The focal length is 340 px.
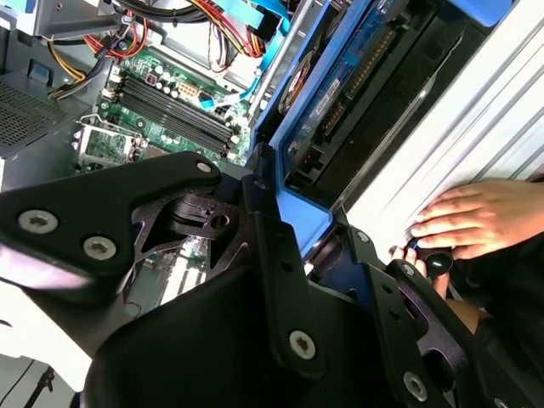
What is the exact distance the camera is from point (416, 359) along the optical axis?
3.01 inches

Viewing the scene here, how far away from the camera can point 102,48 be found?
0.32 m

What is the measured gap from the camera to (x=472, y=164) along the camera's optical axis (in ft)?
1.43

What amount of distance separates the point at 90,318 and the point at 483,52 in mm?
445

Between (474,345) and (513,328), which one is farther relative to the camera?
(513,328)

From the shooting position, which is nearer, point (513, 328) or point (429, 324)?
point (429, 324)

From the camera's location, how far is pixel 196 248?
0.49 m

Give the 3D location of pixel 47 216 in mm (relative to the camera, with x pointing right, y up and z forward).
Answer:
(-45, -3, 67)

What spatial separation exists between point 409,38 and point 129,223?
10.6cm

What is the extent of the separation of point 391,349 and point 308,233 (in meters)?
0.07

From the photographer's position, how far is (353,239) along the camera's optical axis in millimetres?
124

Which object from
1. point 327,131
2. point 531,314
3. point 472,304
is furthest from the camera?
point 472,304

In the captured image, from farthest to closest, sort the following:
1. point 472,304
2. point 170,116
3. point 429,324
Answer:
point 472,304 → point 170,116 → point 429,324

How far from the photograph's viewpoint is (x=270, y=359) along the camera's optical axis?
2.41 inches

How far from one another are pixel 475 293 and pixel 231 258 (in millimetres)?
1012

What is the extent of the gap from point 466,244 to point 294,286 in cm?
43.5

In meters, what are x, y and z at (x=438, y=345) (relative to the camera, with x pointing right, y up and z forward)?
(0.049, -0.042, 0.098)

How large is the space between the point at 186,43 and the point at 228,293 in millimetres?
352

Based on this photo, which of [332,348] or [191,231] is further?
[191,231]

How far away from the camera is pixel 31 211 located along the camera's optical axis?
0.07 m

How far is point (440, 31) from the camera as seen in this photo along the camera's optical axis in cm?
11.1

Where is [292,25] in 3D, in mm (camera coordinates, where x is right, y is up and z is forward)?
(15, 120, 227)

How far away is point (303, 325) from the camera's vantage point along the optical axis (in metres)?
0.07
